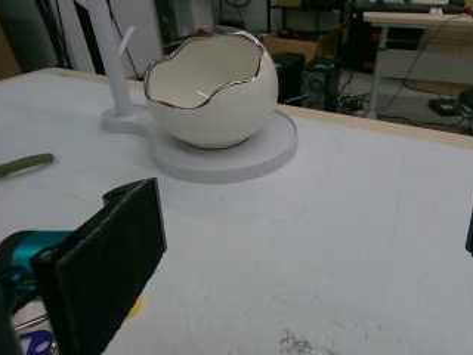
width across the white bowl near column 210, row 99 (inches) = 4.8
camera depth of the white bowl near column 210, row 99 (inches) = 10.8
